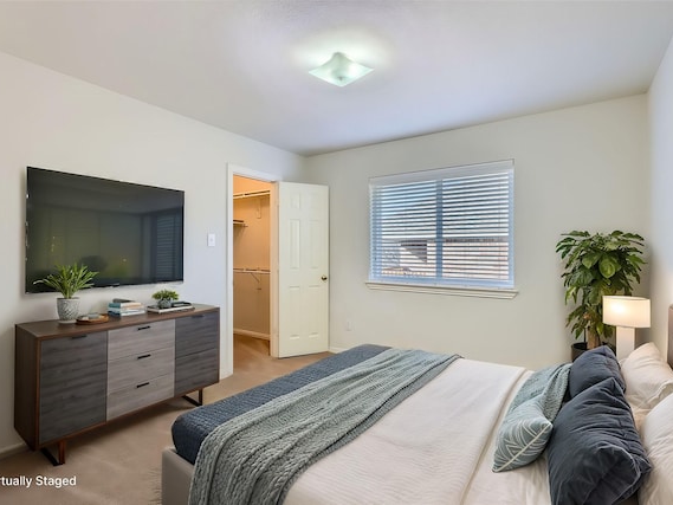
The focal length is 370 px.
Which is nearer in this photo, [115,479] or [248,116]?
[115,479]

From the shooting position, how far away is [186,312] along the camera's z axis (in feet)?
9.91

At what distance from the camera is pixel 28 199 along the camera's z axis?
2.49 metres

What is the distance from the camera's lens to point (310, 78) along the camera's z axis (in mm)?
2756

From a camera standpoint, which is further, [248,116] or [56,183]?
[248,116]

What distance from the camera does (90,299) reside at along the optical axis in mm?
2864

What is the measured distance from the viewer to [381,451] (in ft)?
4.52

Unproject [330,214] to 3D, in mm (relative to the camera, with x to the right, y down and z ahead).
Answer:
(-71, -500, 4820)

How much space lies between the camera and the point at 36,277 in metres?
2.53

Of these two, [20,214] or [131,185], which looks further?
[131,185]

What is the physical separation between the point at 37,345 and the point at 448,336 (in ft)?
11.2

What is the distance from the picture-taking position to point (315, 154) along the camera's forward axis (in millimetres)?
4885

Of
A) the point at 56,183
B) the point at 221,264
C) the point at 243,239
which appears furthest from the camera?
the point at 243,239

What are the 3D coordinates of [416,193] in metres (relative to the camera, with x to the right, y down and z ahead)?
(0.92, -0.68, 4.14)

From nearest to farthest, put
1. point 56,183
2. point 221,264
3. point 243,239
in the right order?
point 56,183
point 221,264
point 243,239

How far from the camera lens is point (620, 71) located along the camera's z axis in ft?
8.43

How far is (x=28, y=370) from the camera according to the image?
2.26 metres

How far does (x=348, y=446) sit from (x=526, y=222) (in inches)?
115

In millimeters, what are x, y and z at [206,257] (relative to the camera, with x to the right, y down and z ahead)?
(-1312, 47, 3741)

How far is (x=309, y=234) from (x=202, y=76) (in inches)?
90.9

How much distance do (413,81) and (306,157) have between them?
8.04 feet

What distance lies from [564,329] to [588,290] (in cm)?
59

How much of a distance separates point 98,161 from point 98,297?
106 centimetres
